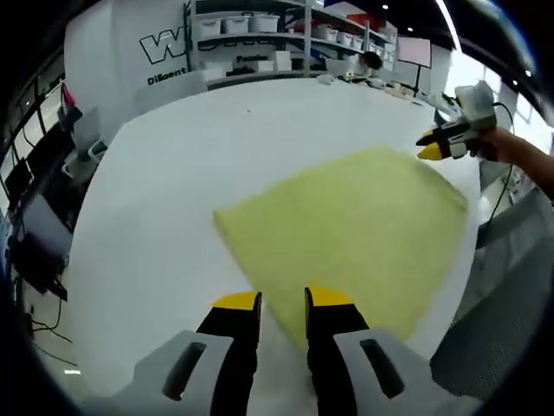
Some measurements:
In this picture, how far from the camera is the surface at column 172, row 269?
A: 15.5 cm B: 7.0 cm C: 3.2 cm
A
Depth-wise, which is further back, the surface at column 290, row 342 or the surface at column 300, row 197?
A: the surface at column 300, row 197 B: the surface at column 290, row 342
A
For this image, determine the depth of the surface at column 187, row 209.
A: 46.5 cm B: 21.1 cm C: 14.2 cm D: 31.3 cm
B
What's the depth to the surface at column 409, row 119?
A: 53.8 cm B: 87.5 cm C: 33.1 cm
A
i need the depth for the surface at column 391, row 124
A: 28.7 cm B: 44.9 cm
B
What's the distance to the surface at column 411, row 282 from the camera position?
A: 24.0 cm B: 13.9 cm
B
